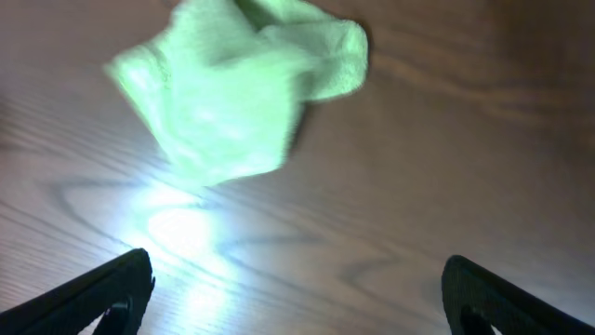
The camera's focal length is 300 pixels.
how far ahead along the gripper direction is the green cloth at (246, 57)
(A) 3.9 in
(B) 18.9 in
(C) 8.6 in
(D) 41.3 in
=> (C)
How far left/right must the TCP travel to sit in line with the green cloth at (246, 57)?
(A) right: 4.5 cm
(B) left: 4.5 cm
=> (B)
